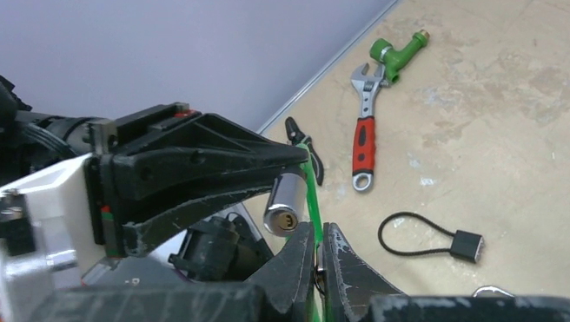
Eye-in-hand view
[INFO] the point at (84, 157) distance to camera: 20.0 centimeters
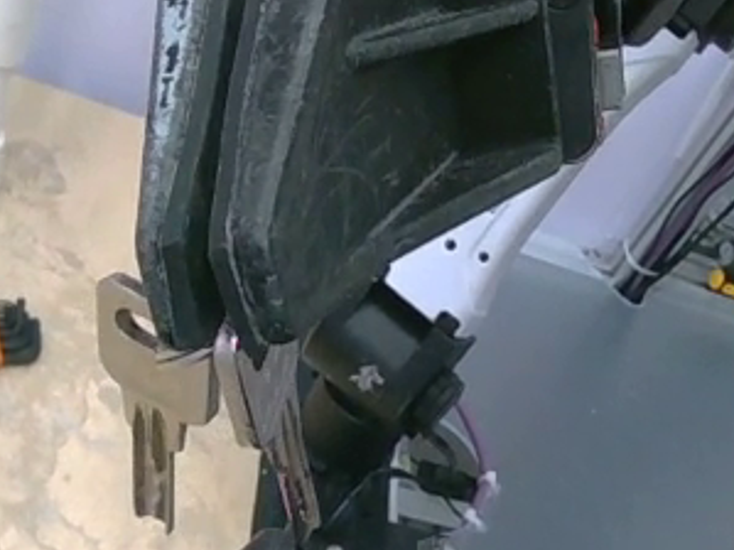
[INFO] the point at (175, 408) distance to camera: 11.4 centimeters
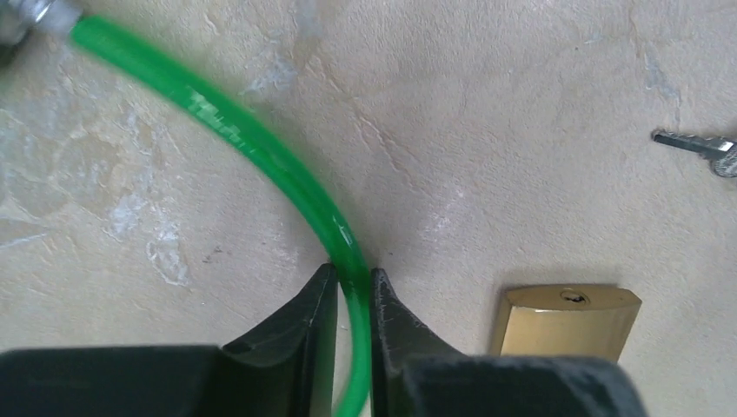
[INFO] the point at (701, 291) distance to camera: 16.9 centimeters
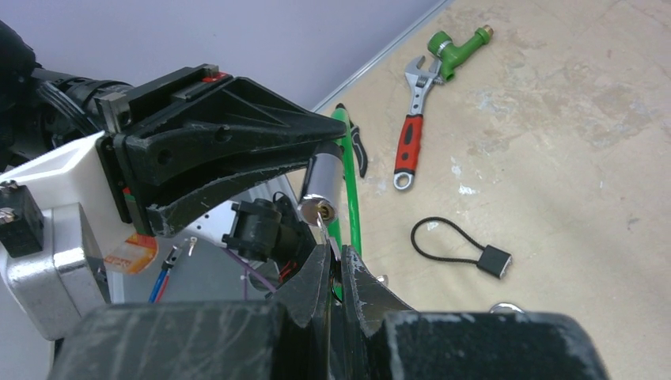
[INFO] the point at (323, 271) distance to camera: 10.6 centimeters
